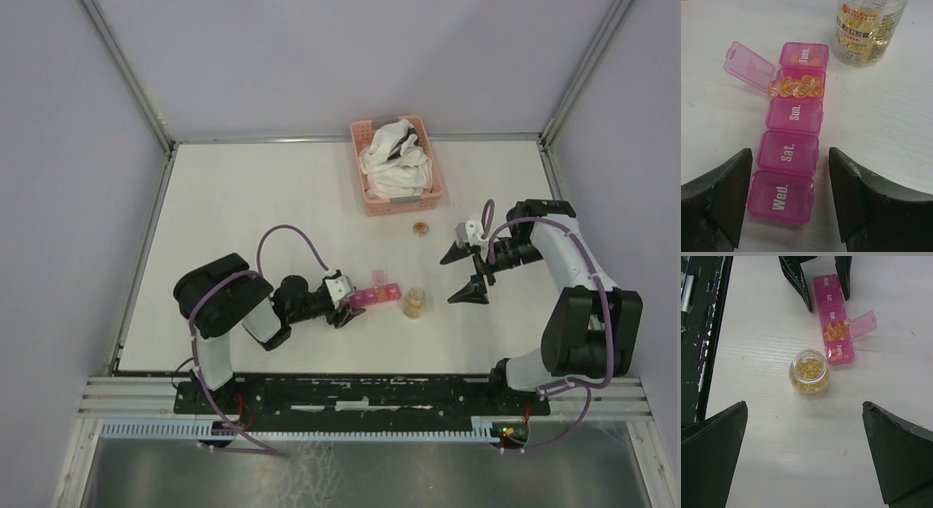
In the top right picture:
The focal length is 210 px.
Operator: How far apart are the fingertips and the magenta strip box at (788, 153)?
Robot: About 0.5 inches.
